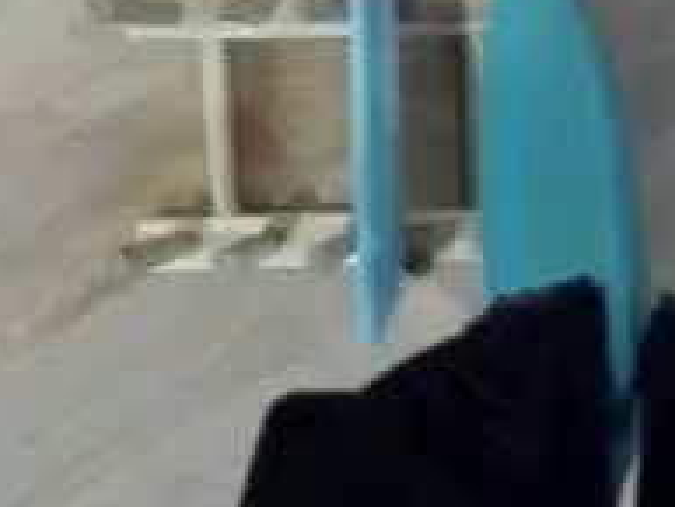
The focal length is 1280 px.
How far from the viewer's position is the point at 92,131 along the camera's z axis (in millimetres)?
412

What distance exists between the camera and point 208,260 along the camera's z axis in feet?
1.29

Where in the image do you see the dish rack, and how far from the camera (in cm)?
[232, 134], 39.5 cm

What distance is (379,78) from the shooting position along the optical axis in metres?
0.28

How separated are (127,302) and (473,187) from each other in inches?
4.46

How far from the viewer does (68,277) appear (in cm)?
41.9

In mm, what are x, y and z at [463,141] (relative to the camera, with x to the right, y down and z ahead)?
(38, -34, 389)

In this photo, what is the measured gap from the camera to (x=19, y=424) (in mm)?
427

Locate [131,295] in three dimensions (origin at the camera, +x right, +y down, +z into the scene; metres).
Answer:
(-0.061, 0.013, 0.416)

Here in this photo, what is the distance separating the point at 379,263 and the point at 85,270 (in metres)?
0.15

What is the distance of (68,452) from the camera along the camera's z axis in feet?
1.40

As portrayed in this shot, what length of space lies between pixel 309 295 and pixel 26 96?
0.340 ft

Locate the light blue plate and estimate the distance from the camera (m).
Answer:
(365, 124), 0.275 m

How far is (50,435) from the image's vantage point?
0.43 meters

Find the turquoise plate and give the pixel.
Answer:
(540, 141)

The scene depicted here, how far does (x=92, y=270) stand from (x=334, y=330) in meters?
0.08

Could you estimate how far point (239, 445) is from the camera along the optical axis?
41.7cm
